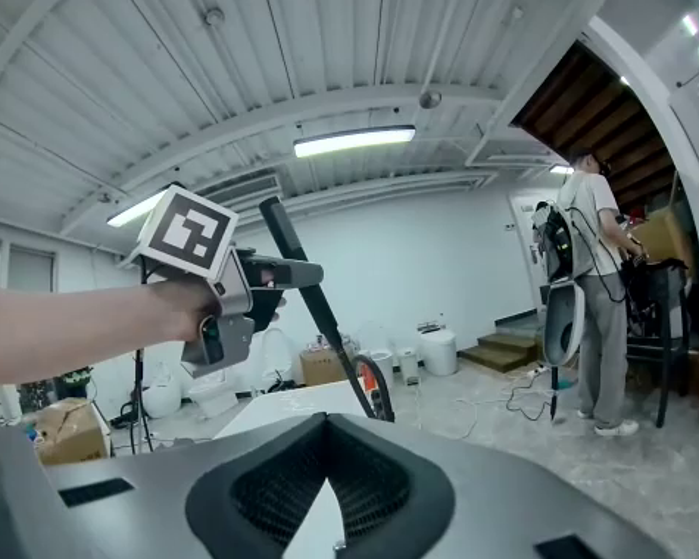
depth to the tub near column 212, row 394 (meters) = 3.3
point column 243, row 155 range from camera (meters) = 3.1
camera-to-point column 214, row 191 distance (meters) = 3.4
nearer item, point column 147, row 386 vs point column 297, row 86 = point column 297, row 86
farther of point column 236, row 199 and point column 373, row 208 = point column 373, row 208
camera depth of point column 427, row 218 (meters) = 4.7
